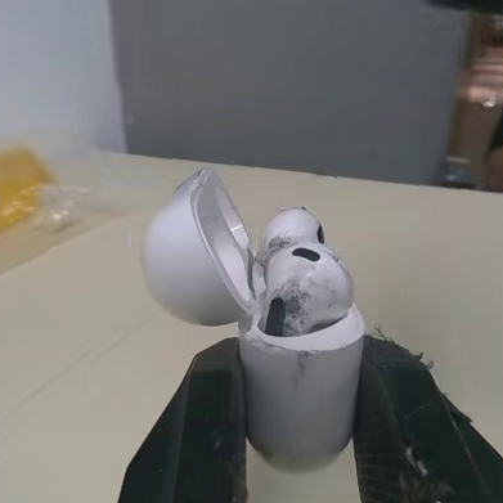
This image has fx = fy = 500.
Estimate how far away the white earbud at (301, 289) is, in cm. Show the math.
Actual size ≈ 1.4 cm
Endpoints: (266, 289), (351, 289)
Size in the image = 351 - 266 = 85 px
Distance = focal length * actual size / size in the image = 500 * 1.4 / 85 = 8.2 cm
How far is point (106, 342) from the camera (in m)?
0.321
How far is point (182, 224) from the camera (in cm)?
7.5
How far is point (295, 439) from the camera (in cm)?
7.9
